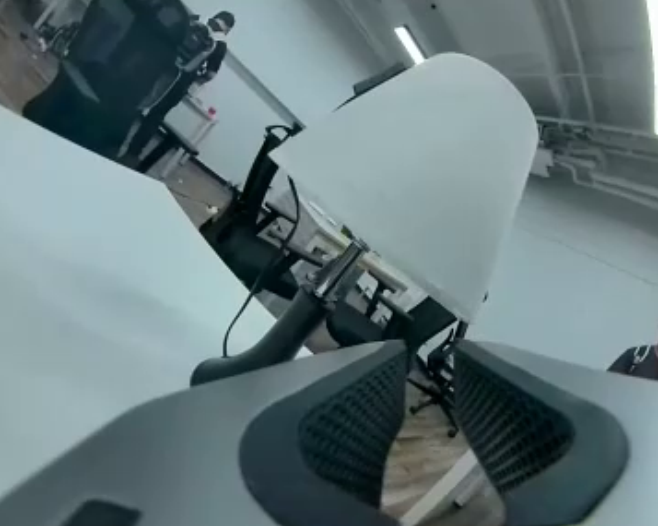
Using depth, how far is point (590, 39) from point (480, 135) (feet)? Digits only.

10

What's the z-distance of point (253, 135) from the camera (feet)? Digits only.

12

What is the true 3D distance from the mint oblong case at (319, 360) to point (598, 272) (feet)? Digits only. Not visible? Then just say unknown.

unknown

